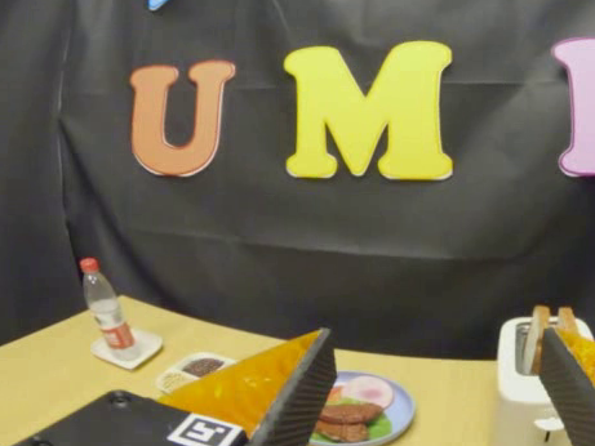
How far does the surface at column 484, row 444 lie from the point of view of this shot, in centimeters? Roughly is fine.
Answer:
I'd say 46 cm.
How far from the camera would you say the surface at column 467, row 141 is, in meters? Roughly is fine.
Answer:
Its depth is about 0.72 m.
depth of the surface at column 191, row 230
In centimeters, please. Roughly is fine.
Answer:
Maybe 99 cm.
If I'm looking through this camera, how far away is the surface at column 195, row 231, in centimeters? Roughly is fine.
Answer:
Maybe 99 cm.
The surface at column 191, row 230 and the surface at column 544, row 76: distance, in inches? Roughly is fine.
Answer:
Somewhere around 34 in.
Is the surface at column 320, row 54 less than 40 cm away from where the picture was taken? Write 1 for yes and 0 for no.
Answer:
0
